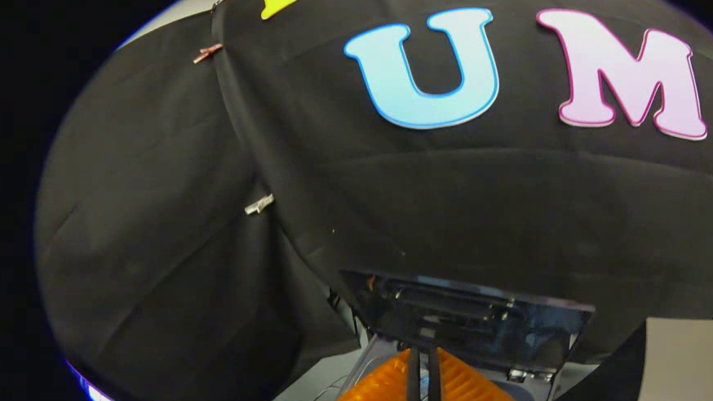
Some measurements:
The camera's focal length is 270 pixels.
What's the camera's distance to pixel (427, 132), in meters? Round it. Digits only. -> 0.56
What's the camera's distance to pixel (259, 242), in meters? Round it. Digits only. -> 0.89
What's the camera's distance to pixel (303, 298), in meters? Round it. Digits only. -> 1.11
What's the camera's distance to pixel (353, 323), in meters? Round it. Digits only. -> 1.31
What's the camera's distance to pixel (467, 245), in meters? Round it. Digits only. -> 0.64
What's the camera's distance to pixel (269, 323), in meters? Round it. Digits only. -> 0.96
